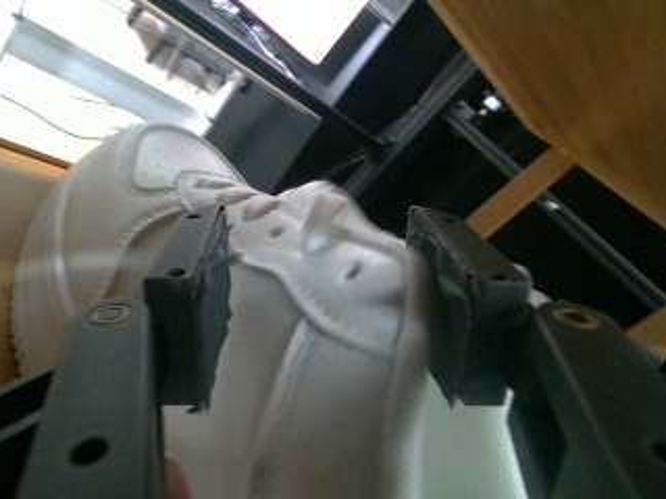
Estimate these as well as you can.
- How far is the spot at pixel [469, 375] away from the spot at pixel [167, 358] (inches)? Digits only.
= 2.1
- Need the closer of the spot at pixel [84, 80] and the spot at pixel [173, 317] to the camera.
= spot at pixel [173, 317]
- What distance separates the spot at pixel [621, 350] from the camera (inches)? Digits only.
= 2.8
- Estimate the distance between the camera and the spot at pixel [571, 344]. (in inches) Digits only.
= 2.8
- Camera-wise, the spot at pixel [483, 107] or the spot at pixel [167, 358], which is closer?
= spot at pixel [167, 358]
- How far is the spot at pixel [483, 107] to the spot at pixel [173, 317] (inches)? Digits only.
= 58.8
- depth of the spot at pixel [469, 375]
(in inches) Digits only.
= 3.2
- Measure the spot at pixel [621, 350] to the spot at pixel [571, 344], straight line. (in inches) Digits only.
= 0.3
